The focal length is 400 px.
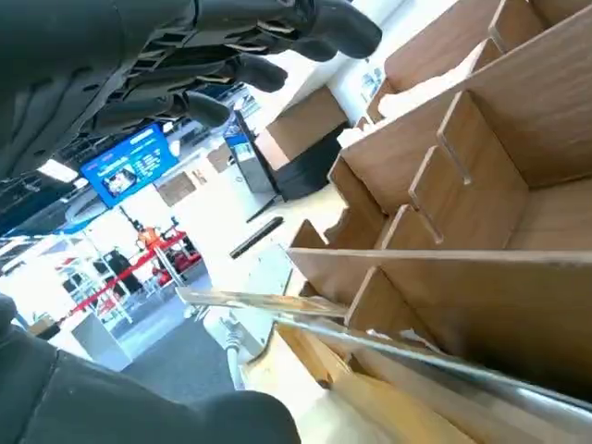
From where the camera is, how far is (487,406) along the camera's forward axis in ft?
0.239

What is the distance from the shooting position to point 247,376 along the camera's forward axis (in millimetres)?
332

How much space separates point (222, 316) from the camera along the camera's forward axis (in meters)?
0.347

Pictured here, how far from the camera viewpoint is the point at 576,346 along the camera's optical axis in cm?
8.8

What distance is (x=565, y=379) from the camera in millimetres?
100

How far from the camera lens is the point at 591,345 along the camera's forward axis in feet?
0.275

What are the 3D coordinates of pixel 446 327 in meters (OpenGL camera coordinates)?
(0.048, -0.034, -0.129)

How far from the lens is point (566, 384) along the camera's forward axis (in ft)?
0.331

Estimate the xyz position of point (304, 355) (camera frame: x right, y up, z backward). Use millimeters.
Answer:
(5, -80, -236)

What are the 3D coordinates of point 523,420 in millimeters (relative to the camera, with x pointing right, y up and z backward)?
(38, -33, -67)

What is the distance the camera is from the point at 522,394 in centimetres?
7.1

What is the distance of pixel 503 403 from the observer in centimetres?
7.1
